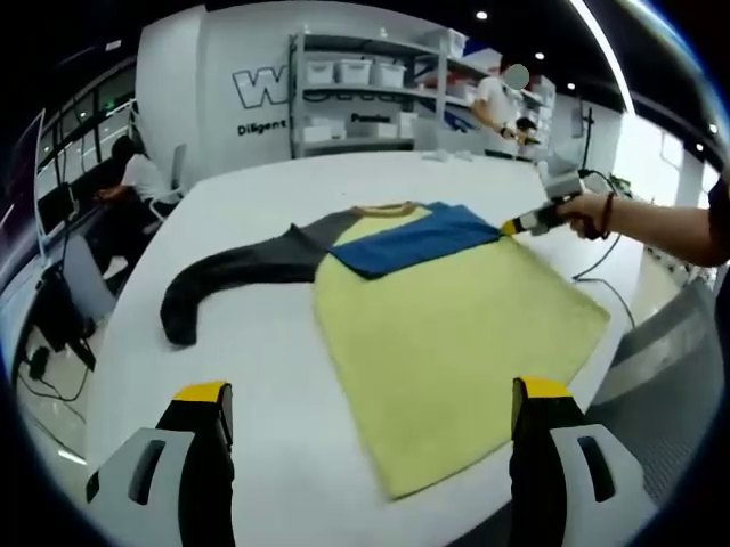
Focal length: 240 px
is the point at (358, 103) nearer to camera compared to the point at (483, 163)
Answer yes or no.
No

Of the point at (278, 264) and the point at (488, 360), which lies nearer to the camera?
The point at (488, 360)

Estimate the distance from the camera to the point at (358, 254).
About 12.7 in

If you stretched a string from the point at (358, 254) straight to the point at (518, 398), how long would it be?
About 10.5 in

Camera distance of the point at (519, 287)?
About 11.0 in

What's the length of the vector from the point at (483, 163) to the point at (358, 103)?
About 78.0 in

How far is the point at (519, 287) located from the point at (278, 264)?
About 12.5 in

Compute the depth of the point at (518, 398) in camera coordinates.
About 3.0 in

